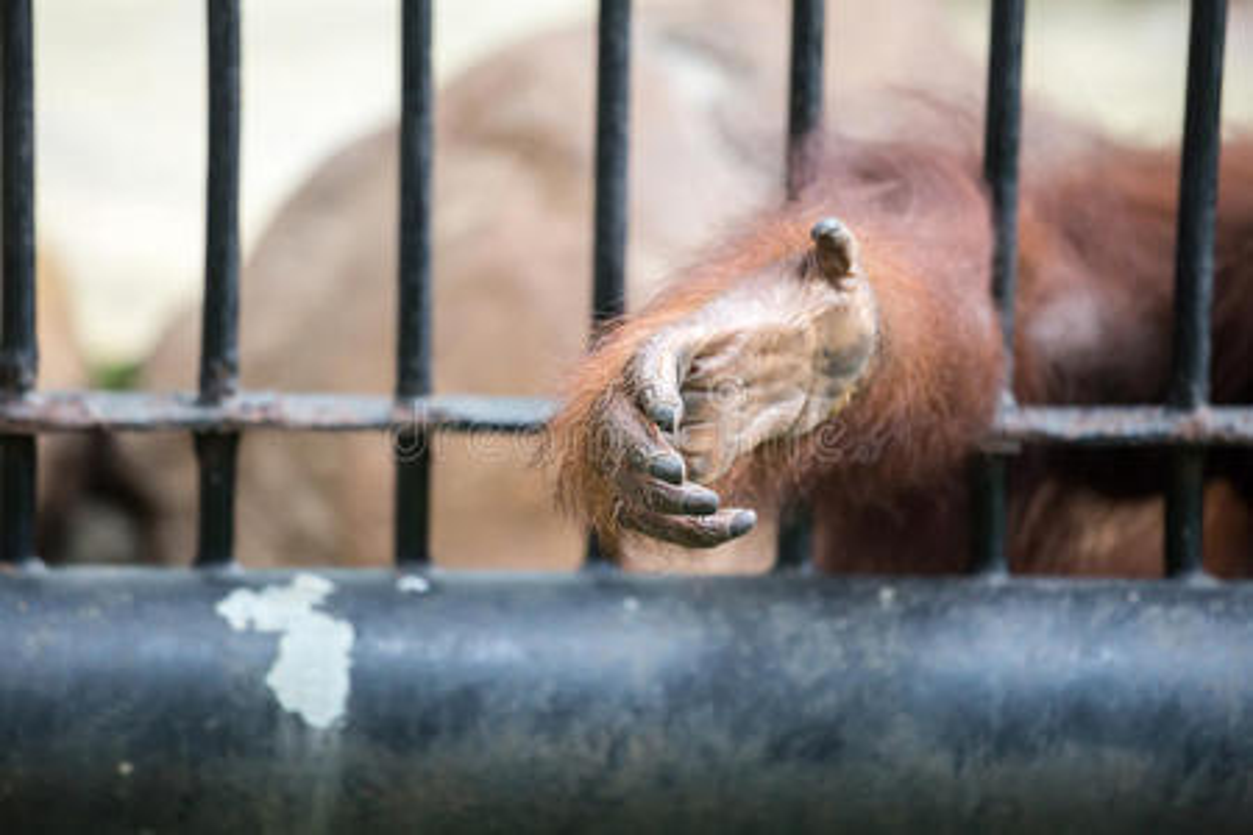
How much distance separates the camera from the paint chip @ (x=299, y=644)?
1014 millimetres.

